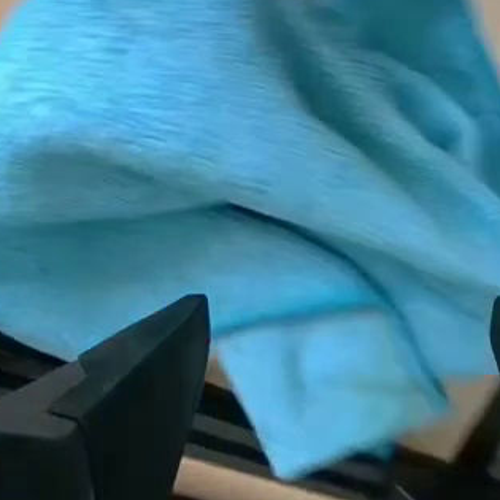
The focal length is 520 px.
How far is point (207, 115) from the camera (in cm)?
12.2
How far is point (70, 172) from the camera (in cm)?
12.5
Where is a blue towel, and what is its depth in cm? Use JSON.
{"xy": [227, 140], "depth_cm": 12.3}
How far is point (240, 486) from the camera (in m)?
0.202
